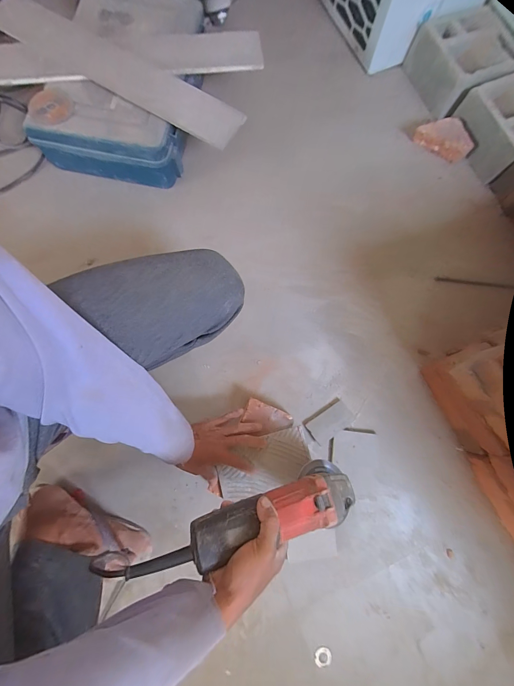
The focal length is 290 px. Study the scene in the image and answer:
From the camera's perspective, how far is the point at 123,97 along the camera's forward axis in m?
0.586

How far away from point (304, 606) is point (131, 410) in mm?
495

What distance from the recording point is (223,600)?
11.64 inches

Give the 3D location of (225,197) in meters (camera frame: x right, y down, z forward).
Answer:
(-0.074, -0.338, 0.667)

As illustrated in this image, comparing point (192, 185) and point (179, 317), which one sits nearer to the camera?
point (179, 317)

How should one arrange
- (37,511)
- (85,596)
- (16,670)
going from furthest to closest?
(37,511) > (85,596) > (16,670)

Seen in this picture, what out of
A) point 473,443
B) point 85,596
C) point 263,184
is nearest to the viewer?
point 85,596

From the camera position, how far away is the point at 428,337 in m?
0.637

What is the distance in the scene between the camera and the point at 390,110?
84.1 cm

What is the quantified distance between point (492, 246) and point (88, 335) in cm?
86.9

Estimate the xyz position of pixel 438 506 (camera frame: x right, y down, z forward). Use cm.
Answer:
(35.7, 32.0, 56.3)

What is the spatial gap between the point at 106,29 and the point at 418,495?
1152mm

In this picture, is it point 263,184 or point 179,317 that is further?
point 263,184

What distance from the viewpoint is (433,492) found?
0.567 meters

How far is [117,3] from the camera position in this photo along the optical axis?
0.623 meters

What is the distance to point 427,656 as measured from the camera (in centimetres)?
49.9

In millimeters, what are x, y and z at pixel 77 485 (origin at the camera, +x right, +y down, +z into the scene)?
(-349, 277, 556)

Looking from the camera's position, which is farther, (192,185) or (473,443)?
(192,185)

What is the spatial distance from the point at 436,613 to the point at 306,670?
0.253 metres

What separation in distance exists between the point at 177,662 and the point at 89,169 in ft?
2.793

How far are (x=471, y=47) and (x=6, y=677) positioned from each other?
1307 mm

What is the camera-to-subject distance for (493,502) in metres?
0.533

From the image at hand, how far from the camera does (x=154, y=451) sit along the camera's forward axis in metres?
0.414
